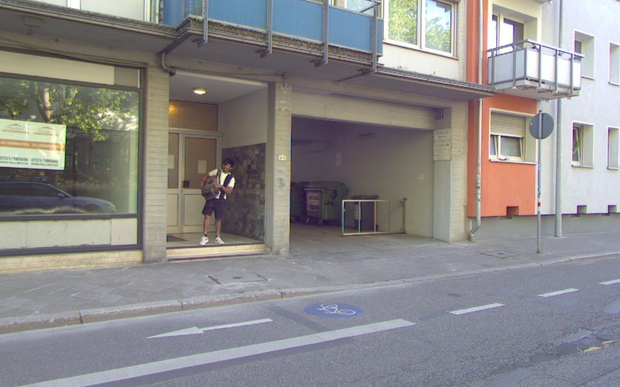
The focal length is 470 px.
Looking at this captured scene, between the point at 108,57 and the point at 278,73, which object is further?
the point at 278,73

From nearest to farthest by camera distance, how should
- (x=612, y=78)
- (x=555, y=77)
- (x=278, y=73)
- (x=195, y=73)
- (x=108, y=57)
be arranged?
(x=108, y=57)
(x=195, y=73)
(x=278, y=73)
(x=555, y=77)
(x=612, y=78)

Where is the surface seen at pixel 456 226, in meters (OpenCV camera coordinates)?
(3.78, 0.83, 12.64)

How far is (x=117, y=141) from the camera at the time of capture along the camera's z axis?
29.6 ft

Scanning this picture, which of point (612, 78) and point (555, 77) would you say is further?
point (612, 78)

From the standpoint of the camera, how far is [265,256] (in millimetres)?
8968

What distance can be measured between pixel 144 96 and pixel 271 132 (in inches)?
103

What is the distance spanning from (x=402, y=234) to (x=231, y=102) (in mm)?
5577

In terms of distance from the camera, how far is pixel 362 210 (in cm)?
1448

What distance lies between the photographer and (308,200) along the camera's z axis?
626 inches

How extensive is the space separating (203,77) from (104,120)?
10.2 ft

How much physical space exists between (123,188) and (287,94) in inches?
145

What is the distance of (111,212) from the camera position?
957 centimetres

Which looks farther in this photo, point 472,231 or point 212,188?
point 472,231

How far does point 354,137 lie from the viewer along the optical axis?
15657 mm

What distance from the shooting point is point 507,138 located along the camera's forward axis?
1472 centimetres

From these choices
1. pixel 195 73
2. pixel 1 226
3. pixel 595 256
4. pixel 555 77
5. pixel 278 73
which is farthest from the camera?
pixel 555 77

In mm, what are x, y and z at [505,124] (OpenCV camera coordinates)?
(5582, -1911, 13994)

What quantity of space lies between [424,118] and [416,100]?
36.5 inches

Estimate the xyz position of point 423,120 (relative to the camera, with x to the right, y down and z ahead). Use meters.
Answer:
(2.98, -1.85, 12.71)

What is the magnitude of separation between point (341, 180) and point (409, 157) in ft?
9.54

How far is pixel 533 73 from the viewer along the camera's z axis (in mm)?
12236

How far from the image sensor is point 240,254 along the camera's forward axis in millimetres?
8926
